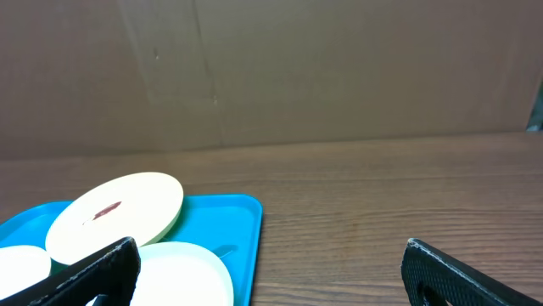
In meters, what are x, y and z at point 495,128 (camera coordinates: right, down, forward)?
(0.467, -0.048, 0.561)

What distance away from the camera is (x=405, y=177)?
1.472 feet

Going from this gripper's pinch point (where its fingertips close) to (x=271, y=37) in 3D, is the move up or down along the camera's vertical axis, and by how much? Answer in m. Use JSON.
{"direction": "up", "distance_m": 0.255}

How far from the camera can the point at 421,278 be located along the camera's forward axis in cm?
8.3

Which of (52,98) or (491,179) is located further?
(52,98)

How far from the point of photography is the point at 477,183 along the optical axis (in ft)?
1.346

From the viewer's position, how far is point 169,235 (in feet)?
1.249

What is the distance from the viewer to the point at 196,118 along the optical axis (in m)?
0.623

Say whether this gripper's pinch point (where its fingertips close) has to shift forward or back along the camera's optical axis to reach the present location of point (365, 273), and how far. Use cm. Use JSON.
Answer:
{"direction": "forward", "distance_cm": 19.8}

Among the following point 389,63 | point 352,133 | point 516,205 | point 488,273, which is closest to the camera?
point 488,273

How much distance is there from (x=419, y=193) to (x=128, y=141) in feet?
2.067

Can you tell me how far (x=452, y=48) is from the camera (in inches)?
19.81

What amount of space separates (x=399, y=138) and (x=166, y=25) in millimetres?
527

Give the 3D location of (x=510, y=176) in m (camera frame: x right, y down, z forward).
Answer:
(0.369, 0.037, 0.416)

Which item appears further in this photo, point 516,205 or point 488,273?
point 516,205

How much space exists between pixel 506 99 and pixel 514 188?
0.238 metres

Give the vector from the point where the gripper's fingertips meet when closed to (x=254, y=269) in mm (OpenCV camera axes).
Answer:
(-16, 96, 213)

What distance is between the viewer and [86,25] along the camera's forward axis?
0.553 metres

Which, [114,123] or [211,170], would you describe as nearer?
[211,170]

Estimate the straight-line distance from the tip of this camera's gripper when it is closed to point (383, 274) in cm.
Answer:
24.7

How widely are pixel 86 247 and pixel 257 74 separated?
1.357 feet

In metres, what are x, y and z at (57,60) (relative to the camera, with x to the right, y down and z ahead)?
(-0.463, -0.199, 0.596)

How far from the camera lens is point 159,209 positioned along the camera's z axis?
1.391 ft

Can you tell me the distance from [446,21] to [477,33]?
0.198 ft

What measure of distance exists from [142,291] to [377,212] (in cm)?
30.7

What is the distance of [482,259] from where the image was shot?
29.1cm

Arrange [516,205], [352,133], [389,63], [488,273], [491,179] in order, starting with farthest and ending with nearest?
[352,133], [389,63], [491,179], [516,205], [488,273]
